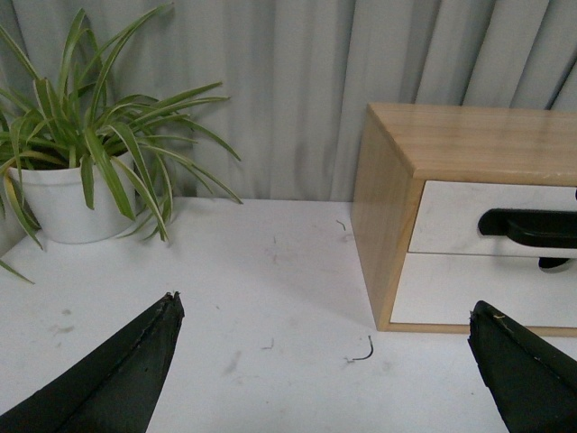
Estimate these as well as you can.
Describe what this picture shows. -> A white surface holds a leafy green plant in a white pot on the left and a wooden cabinet with white drawer fronts and a black handle on the right, with a pale curtain behind and two dark gripper fingers in the foreground.
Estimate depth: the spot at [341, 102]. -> 0.600 metres.
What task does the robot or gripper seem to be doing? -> Possibly opening or closing a drawer.
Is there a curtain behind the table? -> Yes, there is.
